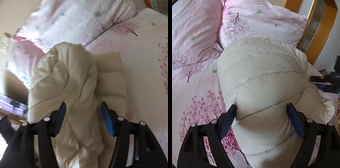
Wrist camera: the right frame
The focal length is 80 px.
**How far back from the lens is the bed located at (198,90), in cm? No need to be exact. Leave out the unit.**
20

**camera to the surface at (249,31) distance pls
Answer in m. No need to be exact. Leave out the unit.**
0.32

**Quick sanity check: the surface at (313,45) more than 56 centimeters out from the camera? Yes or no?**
yes

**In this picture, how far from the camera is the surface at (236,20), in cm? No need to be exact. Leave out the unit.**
27

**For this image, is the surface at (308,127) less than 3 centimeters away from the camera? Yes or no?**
no

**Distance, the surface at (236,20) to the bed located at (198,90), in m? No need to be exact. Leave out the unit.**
0.32

